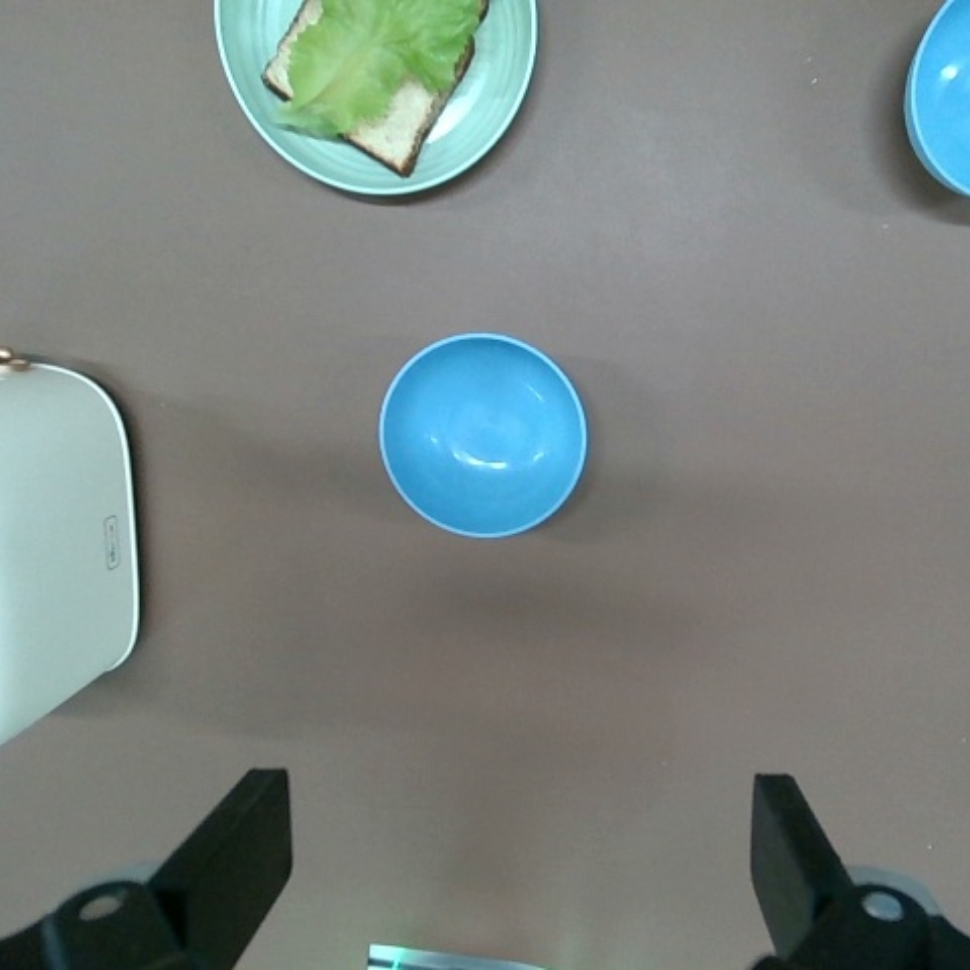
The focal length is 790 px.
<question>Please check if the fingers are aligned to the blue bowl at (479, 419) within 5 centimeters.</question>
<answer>No</answer>
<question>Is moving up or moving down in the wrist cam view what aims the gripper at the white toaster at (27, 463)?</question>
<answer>up</answer>
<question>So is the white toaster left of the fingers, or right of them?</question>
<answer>left</answer>
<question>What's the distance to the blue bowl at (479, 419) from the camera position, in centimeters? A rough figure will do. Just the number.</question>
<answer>56</answer>
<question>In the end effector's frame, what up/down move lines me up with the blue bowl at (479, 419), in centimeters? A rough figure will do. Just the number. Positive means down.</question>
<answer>-8</answer>
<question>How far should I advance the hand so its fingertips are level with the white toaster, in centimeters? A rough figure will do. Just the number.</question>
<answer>30</answer>
